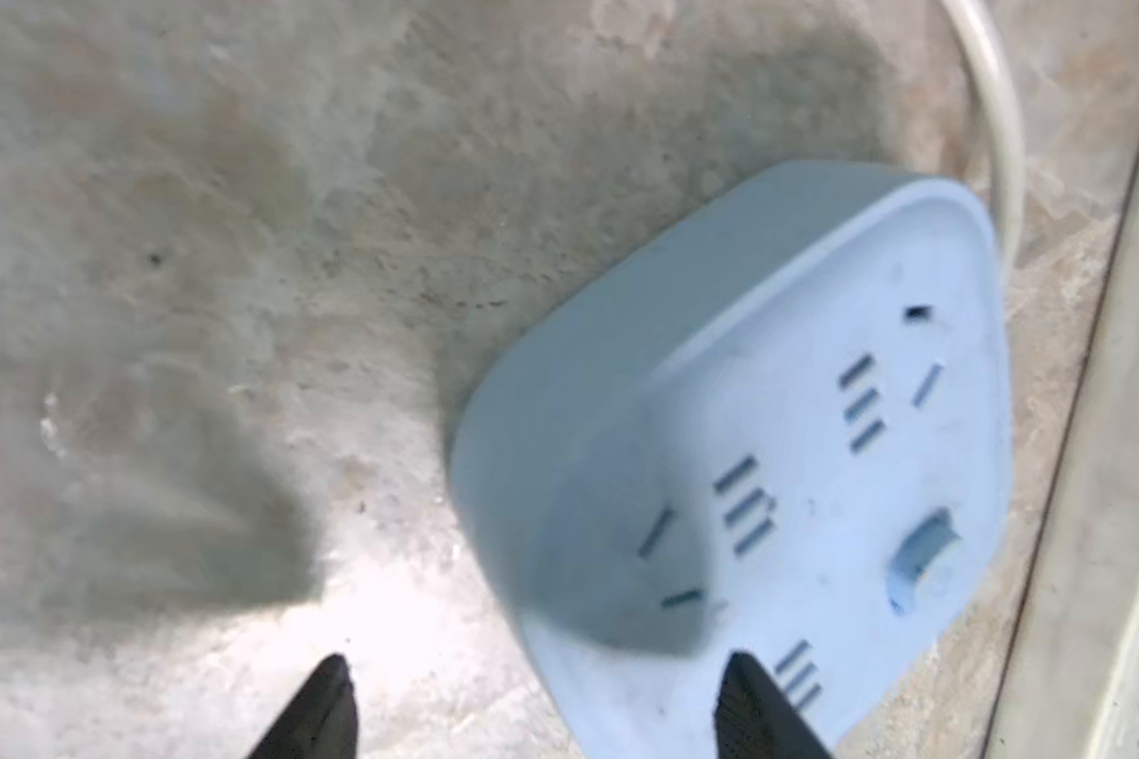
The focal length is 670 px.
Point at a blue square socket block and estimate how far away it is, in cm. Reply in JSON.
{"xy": [731, 462], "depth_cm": 9.3}
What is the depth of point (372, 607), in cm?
10.8
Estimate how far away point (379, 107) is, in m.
0.088
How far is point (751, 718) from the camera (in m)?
0.078
